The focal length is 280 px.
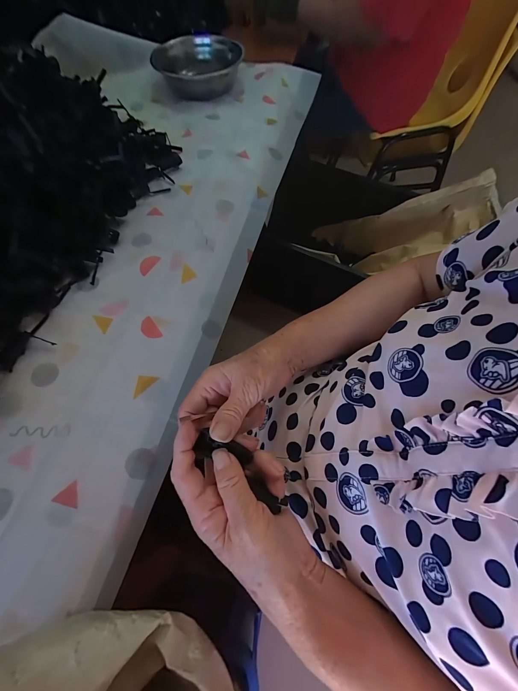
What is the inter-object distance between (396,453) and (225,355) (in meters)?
0.82

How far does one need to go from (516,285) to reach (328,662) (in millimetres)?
273

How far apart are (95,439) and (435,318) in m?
0.37

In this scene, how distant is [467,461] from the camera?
0.17 metres

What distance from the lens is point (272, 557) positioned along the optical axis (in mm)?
191

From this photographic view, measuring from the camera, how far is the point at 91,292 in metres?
0.41

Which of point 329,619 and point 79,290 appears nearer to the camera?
point 329,619

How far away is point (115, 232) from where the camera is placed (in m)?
0.45

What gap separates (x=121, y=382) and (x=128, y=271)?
7.05 inches

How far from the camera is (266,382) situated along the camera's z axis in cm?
25.9

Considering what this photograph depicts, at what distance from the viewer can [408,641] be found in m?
0.20

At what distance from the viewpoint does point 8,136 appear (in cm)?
36.7

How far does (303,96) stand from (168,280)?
57.2cm

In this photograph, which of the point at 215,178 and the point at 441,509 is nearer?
the point at 441,509

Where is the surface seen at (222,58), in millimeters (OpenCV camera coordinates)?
(-91, -709, 701)

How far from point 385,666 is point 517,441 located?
0.18m

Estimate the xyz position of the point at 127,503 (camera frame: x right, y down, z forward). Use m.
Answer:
(-0.137, 0.163, 0.294)

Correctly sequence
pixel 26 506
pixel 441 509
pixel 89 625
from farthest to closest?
1. pixel 26 506
2. pixel 89 625
3. pixel 441 509

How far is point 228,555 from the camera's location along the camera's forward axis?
194 millimetres

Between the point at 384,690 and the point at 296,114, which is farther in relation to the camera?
the point at 296,114

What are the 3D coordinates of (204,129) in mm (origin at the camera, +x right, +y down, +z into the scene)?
(-111, -438, 574)

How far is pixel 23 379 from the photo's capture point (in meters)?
0.35

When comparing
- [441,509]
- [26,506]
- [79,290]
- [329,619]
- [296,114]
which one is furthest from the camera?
[296,114]
